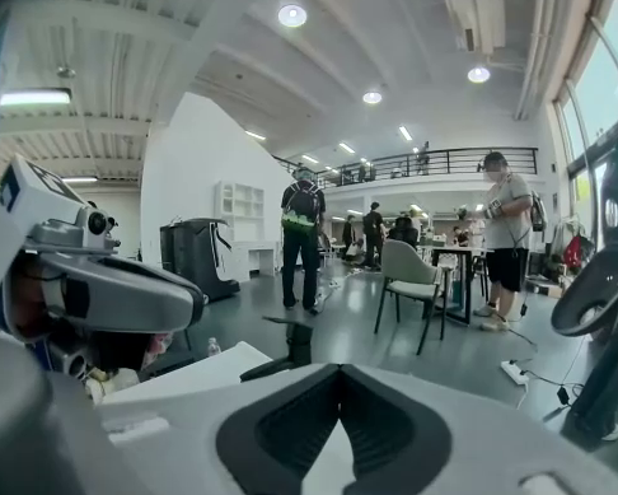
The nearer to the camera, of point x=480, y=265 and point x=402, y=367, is point x=402, y=367.
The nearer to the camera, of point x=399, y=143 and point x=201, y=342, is point x=201, y=342.
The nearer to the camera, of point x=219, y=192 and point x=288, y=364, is point x=288, y=364.
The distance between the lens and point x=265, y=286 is 11 ft.
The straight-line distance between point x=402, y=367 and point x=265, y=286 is 9 ft.
